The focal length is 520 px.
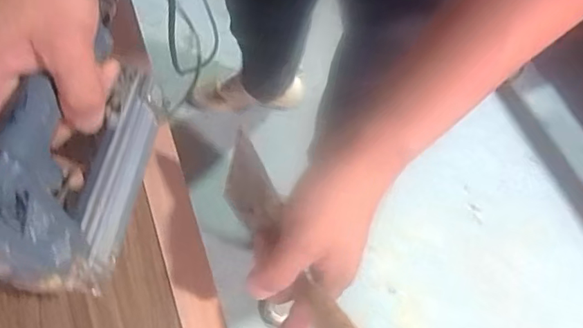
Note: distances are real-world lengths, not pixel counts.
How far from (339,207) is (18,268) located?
194 millimetres

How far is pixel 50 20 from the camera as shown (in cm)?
28.1

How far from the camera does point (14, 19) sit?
27.4 centimetres

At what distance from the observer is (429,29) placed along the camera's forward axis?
1.187 feet

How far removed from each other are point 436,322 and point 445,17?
95.2 cm

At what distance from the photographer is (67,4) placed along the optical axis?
0.934 feet

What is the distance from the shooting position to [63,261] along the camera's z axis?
0.898ft

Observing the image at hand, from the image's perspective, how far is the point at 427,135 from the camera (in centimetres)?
34.7

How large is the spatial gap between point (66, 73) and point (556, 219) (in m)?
1.278

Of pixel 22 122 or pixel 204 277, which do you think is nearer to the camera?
pixel 22 122

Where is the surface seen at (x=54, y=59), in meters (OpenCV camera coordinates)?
(-0.134, -0.058, 0.284)

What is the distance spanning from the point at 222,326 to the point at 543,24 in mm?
292

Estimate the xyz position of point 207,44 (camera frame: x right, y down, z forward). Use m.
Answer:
(-0.236, -0.326, 1.442)

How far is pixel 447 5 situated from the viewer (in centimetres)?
35.9

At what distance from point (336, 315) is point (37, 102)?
0.728 ft

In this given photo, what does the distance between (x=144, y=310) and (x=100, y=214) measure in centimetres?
10.0

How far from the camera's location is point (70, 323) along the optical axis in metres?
0.378

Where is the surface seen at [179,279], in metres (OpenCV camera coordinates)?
(-0.090, 0.092, 0.399)

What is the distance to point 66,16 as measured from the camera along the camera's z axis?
0.284 metres
